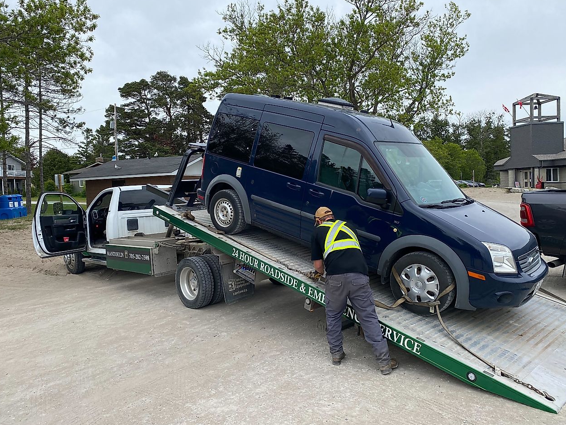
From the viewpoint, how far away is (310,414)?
3724 millimetres

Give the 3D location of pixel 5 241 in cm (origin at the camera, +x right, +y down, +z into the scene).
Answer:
(-991, 105, 1583)

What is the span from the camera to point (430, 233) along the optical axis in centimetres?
460

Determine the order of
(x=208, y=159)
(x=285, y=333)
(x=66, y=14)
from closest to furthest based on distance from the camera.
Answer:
(x=285, y=333), (x=208, y=159), (x=66, y=14)

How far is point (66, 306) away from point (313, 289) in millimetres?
4639

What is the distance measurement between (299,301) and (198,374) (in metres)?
2.85

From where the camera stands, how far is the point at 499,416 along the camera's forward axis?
3618 millimetres

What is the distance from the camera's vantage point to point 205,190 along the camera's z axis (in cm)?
682

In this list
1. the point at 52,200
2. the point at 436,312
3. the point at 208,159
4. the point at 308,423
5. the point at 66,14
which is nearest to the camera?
the point at 308,423

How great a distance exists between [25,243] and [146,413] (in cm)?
1382

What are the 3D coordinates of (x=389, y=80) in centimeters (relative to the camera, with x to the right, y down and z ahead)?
(433, -540, 1802)

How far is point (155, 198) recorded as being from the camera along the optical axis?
9.70 m

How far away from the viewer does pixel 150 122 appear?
55921 mm

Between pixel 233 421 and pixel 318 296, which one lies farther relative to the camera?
pixel 318 296

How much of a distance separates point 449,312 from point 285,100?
11.3 ft

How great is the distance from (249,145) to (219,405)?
3519 millimetres

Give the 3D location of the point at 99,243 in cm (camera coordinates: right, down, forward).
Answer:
(-395, 67, 954)

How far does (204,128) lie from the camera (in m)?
55.6

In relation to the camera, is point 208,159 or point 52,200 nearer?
point 208,159

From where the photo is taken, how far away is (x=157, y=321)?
251 inches

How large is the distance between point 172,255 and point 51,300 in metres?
2.31

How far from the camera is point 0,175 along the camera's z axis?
5591cm

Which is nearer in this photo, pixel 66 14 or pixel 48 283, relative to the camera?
pixel 48 283
